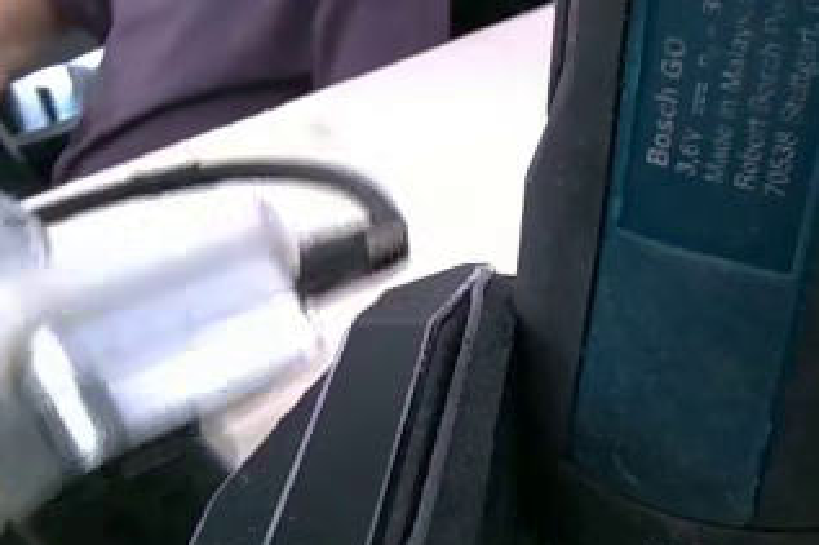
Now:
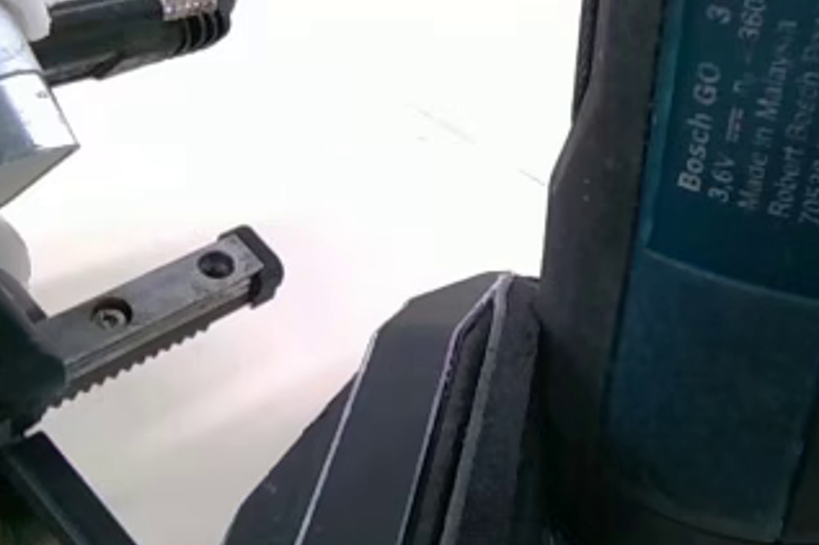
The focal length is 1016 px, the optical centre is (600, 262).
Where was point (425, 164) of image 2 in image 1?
hidden
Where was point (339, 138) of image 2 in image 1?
hidden
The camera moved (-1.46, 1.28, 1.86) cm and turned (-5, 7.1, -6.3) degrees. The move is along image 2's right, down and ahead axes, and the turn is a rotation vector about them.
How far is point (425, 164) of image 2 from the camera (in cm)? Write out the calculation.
Match in image 1: hidden, so can't triangulate
Depth ~ 39.3 cm
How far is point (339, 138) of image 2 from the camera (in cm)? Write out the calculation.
Match in image 1: hidden, so can't triangulate
Depth ~ 41.1 cm
